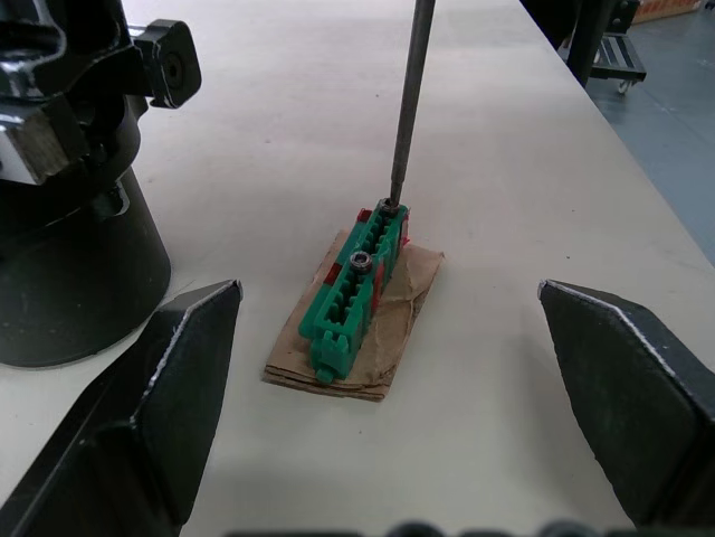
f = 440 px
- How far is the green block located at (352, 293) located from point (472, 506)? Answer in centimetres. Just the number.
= 4.7
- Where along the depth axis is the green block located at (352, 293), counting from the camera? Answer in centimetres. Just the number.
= 9.9
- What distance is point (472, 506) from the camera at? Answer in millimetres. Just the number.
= 78
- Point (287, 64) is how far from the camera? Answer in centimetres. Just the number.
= 21.9
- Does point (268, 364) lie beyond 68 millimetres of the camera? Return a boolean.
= true
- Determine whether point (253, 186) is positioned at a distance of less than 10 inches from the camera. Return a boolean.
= true
